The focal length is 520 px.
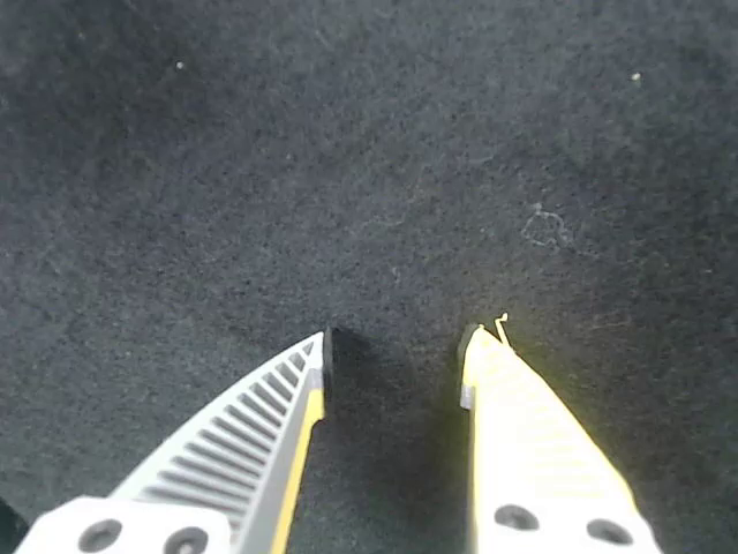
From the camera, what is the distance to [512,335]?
0.373 ft

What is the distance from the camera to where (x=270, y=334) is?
0.389ft

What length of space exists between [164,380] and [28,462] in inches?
1.83

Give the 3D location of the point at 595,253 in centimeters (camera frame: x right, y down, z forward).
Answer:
(4.9, -0.3, 10.7)

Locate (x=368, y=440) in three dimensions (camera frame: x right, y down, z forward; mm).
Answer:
(3, 40, 124)

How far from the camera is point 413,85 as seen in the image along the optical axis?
0.100 metres

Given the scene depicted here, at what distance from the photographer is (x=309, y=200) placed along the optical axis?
0.109m

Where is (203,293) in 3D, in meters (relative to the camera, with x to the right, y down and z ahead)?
(-0.034, 0.005, 0.117)

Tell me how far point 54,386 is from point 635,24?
14.6 cm

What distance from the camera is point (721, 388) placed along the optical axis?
11.3 centimetres

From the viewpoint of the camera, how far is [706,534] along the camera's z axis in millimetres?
125

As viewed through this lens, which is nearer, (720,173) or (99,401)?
(720,173)

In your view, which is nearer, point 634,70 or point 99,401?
point 634,70

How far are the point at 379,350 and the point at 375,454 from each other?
0.089ft

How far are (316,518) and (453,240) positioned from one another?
0.079m

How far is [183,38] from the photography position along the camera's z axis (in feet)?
0.335

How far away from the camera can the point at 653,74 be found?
0.317ft

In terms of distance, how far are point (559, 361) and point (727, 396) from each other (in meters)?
0.037

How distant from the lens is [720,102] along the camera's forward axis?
0.097 meters

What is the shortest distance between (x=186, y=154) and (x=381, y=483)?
0.088 metres
